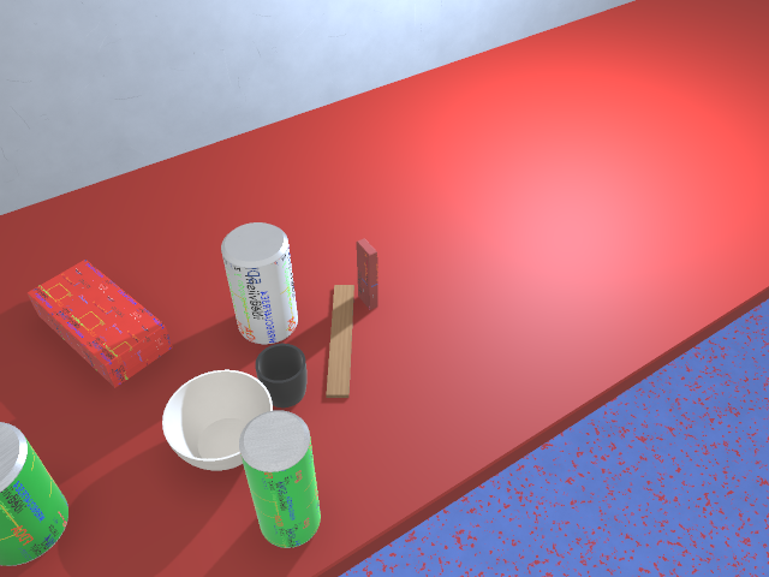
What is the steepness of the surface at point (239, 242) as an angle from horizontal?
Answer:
0 degrees
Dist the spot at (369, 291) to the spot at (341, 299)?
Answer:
4.3 centimeters
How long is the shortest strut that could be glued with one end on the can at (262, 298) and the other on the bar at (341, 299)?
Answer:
3.7 centimeters
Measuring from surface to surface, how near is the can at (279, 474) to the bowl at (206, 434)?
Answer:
2.9 centimeters
